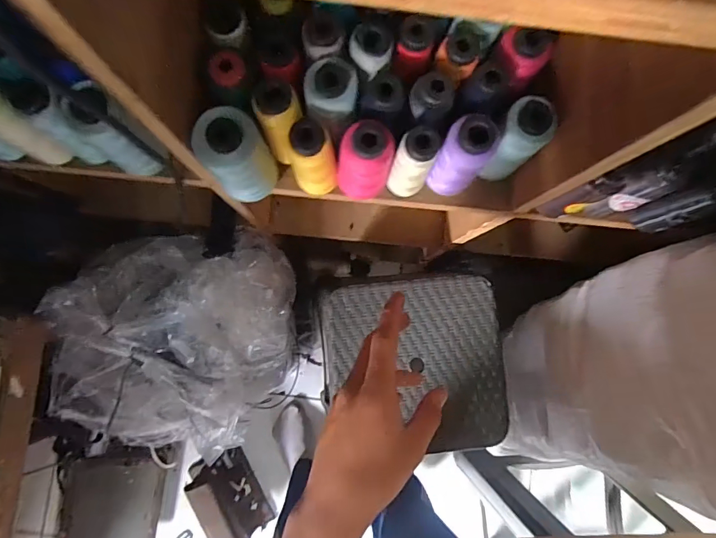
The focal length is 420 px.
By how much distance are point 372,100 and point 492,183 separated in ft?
0.58

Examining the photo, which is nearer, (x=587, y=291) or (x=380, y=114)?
(x=380, y=114)

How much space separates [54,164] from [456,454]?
3.452ft

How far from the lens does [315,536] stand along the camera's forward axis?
0.26 metres

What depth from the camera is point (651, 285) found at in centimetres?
44.5

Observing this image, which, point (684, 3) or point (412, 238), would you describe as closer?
point (684, 3)

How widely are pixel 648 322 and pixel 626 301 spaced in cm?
4.8

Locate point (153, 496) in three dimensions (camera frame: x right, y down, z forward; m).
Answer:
(-0.485, 0.539, 1.007)

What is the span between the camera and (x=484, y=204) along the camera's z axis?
0.49 meters

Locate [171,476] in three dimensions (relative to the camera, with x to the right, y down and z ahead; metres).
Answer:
(-0.456, 0.507, 1.038)

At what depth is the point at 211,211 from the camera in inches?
29.55

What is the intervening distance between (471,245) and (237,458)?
2.523 feet

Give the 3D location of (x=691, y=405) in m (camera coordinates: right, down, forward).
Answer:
(0.294, 0.120, 0.373)

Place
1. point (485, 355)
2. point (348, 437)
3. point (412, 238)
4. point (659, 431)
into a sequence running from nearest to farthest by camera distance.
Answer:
1. point (348, 437)
2. point (659, 431)
3. point (485, 355)
4. point (412, 238)

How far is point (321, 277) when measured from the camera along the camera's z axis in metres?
1.10

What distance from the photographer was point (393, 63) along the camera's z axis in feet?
1.28

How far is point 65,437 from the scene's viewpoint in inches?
39.61

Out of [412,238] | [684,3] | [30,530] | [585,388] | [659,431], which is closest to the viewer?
[684,3]

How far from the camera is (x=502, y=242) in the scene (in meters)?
0.77

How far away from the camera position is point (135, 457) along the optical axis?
99.2cm

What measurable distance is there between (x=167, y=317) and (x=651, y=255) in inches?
27.08

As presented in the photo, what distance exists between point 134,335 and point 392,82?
573 mm

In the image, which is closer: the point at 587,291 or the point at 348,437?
the point at 348,437
